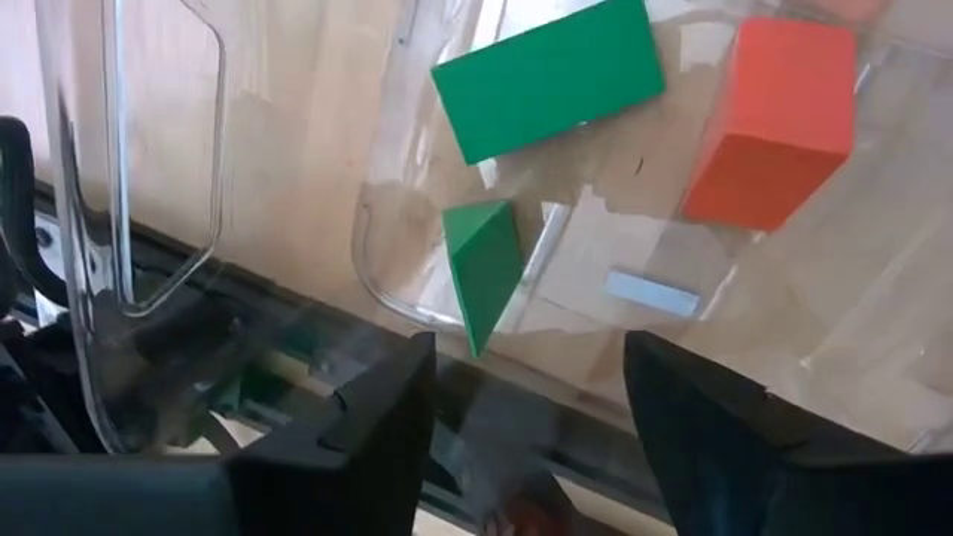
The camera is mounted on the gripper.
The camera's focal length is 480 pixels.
Prompt: I'm aiming for the red block @ [772, 122]: left or right from here?
Response: Right.

Prompt: How far are the fingers' ends from the smaller green pc @ [487, 268]? (Unit: millimetres) A rough figure will do.
Response: 48 millimeters.

Prompt: I need the approach-axis distance from the fingertips to the red block @ [772, 122]. (Unit: millimetres) A rough figure will do.
Response: 32 millimeters.

